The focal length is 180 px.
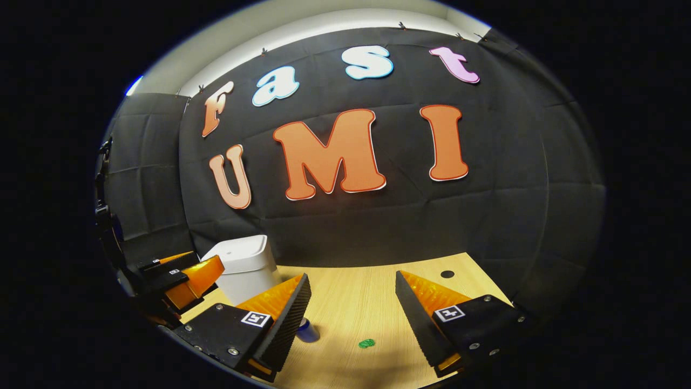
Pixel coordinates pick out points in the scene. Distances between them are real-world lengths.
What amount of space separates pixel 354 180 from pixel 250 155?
462 mm

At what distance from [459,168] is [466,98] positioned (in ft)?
1.154

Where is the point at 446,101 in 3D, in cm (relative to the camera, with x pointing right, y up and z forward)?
(38.5, 42.6, 47.5)

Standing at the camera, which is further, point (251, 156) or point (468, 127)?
point (251, 156)

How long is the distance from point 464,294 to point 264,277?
1.954 ft

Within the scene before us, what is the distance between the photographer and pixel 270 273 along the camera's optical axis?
1.316 feet

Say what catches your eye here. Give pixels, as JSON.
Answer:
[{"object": "can", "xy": [309, 330]}, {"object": "small green crumpled scrap", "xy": [366, 342]}]

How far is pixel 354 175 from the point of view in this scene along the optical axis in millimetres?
595

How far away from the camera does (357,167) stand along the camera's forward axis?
586mm

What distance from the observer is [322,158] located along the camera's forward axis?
0.594 metres

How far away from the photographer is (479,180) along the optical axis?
20.62 inches

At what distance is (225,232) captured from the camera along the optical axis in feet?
2.539

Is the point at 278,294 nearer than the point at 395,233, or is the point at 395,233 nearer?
the point at 278,294

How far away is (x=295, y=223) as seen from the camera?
679 mm

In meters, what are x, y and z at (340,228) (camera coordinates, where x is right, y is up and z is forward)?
(-0.019, -0.126, 0.653)

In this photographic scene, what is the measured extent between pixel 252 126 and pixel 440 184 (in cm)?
81.0

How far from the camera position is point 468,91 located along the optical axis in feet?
1.433

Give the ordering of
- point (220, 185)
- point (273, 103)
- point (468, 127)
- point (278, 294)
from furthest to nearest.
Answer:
point (220, 185)
point (273, 103)
point (468, 127)
point (278, 294)
